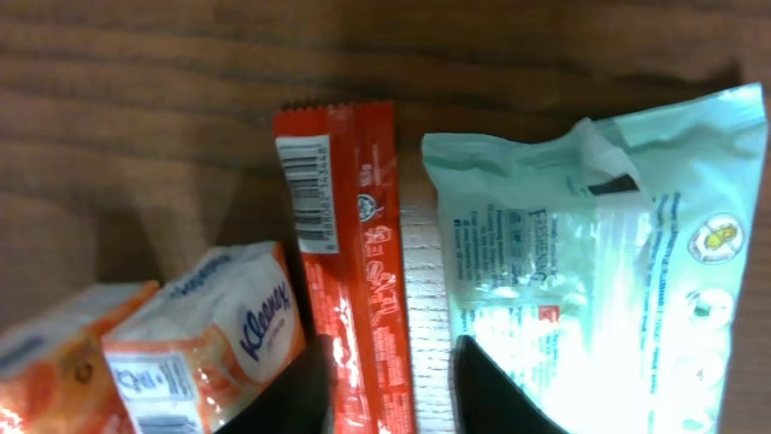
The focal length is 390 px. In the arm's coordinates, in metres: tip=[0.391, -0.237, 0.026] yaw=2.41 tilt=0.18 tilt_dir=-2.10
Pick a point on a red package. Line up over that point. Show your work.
Red package: at (335, 138)
Where the gripper would land: (388, 307)
Gap right in the picture ~ -0.014 m
Gap up in the picture ~ 0.050 m
Picture right, in the arm's axes = (cos(yaw), sin(yaw)) = (cos(2.41), sin(2.41)) = (-0.744, 0.668)
Picture up, in the arm's axes = (-sin(yaw), cos(yaw)) = (-0.668, -0.744)
Move = gap right * picture right + gap up * picture up = -0.014 * (-0.744, 0.668) + 0.050 * (-0.668, -0.744) = (-0.023, -0.047) m
New position = tip + move = (0.391, -0.237) + (-0.023, -0.047) = (0.368, -0.284) m
Distance to move = sqrt((-0.023)**2 + (-0.047)**2) = 0.052 m
Lined up before moving (within 0.02 m)? 0.052 >= 0.02, so no
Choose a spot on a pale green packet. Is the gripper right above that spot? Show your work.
Pale green packet: at (692, 142)
Where the gripper would land: (388, 307)
Gap right in the picture ~ 0.074 m
Gap up in the picture ~ 0.051 m
Picture right, in the arm's axes = (cos(yaw), sin(yaw)) = (cos(2.41), sin(2.41)) = (-0.744, 0.668)
Picture up, in the arm's axes = (-sin(yaw), cos(yaw)) = (-0.668, -0.744)
Move = gap right * picture right + gap up * picture up = 0.074 * (-0.744, 0.668) + 0.051 * (-0.668, -0.744) = (-0.089, 0.011) m
New position = tip + move = (0.391, -0.237) + (-0.089, 0.011) = (0.302, -0.226) m
Distance to move = sqrt((-0.089)**2 + 0.011**2) = 0.090 m
Lined up (within 0.02 m)? 0.090 >= 0.02, so no
